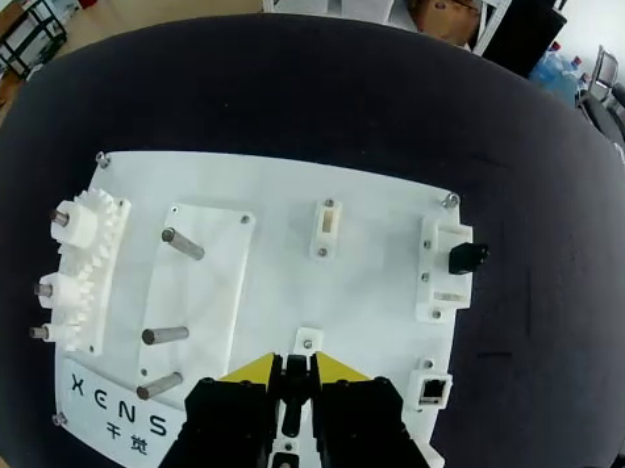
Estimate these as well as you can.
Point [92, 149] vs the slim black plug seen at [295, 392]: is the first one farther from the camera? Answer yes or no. Yes
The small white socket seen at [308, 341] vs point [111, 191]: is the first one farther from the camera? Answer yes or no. No
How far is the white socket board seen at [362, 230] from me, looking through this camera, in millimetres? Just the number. 175
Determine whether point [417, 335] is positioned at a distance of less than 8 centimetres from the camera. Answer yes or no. No
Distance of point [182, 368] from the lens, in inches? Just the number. 5.6
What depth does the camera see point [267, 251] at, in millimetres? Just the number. 170
